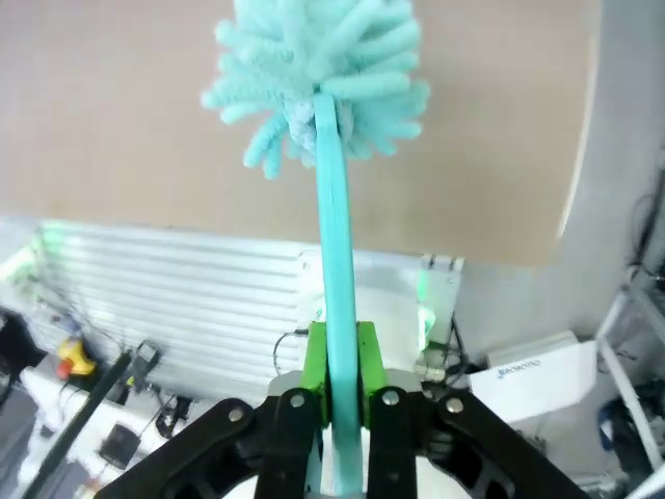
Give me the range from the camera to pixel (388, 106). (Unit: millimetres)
Around 144 millimetres.
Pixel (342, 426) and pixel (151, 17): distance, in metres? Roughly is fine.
Around 0.37 metres.
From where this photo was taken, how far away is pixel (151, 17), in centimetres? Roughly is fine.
Around 28 centimetres.
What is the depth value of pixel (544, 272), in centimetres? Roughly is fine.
Around 128 centimetres.
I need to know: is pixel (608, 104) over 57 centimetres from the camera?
Yes.
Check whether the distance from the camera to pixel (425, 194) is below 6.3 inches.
No.
